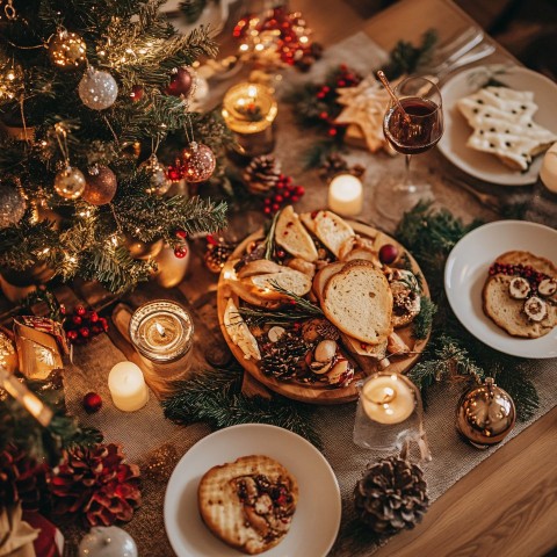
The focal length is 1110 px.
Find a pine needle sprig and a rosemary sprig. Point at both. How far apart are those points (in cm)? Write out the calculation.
Pine needle sprig: at (234, 405), depth ~ 140.2 cm
Rosemary sprig: at (284, 313), depth ~ 143.1 cm
Gap across the image ~ 13.1 cm
Depth gap = 143.1 - 140.2 = 2.9 cm
Straight-line distance = sqrt(gap across the image**2 + depth gap**2) = sqrt(13.1**2 + 2.9**2) = 13.4 cm
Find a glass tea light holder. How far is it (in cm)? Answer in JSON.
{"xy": [390, 414], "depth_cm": 130.6}
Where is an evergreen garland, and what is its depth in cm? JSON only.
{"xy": [447, 327], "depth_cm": 147.5}
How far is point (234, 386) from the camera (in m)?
1.436
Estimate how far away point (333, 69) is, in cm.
173.8
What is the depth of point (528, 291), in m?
1.451
